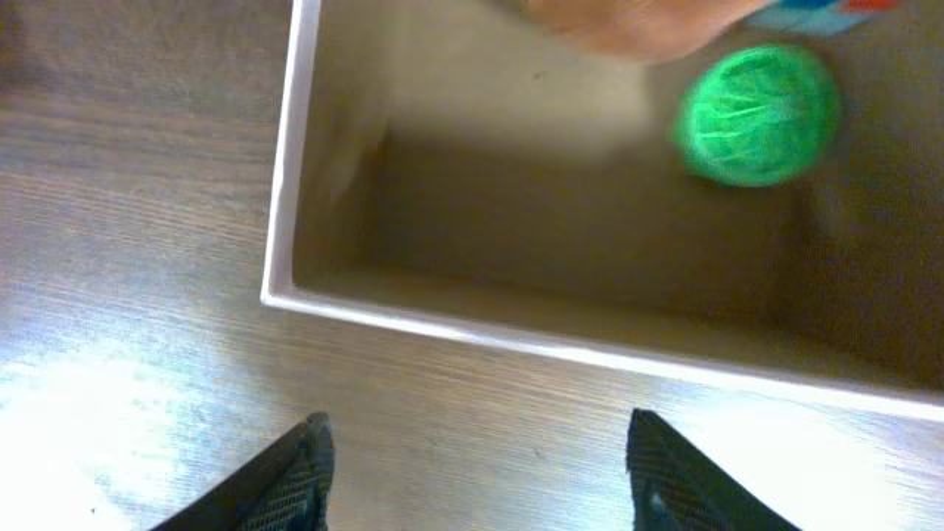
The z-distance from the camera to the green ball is 18.1 centimetres.
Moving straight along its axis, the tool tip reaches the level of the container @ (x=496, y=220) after 13.1 centimetres.
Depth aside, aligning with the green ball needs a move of 11.0 centimetres to the right and 4.7 centimetres up.
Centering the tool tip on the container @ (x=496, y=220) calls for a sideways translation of 1.2 centimetres to the right.
